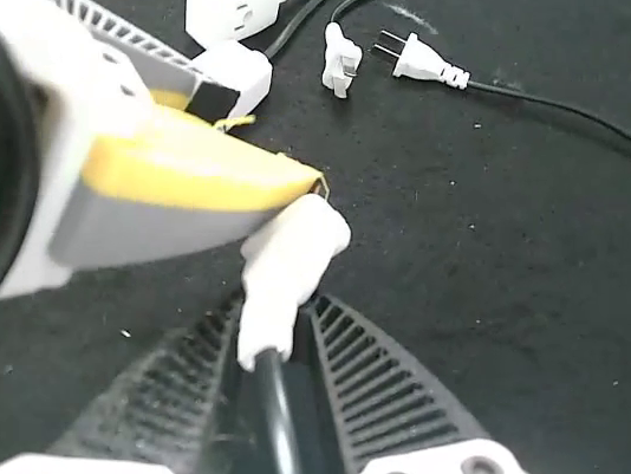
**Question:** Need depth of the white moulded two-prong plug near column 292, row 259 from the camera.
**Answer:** The camera is 115 millimeters from the white moulded two-prong plug near column 292, row 259.

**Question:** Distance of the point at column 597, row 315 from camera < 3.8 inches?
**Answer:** No

